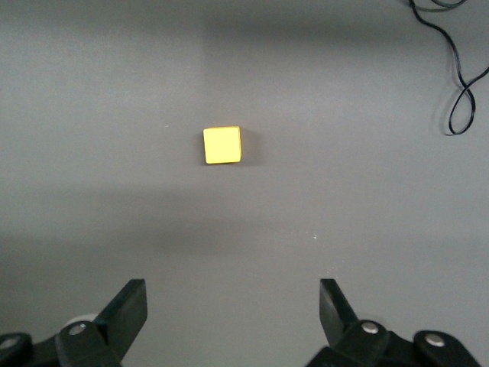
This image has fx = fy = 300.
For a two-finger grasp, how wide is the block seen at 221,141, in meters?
Roughly 0.051 meters.
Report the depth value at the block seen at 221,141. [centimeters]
Roughly 42.8 centimeters.
